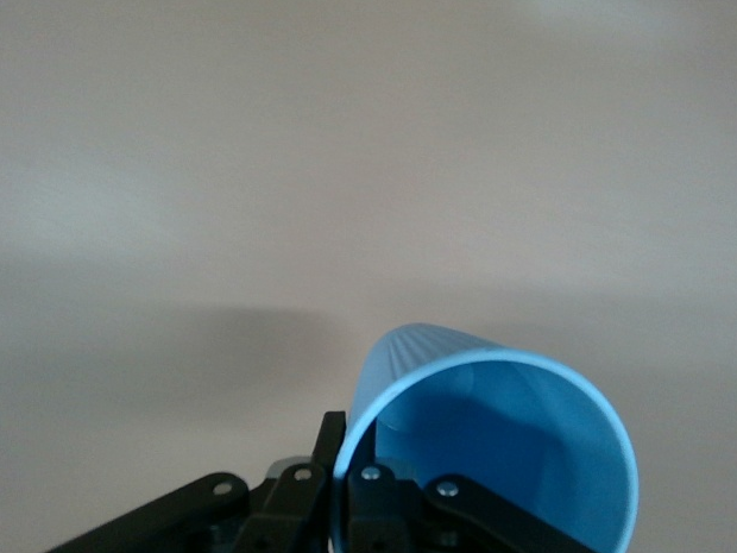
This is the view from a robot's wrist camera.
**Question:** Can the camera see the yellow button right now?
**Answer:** No.

**Question:** Tell me the distance between the camera and the surface at [36, 168]. I need it in inches. Reply in plain English.
**Answer:** The surface at [36, 168] sits about 12.1 in away.

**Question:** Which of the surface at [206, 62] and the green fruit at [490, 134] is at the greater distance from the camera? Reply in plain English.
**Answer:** I can't answer that: there isn't a green fruit in the photo.

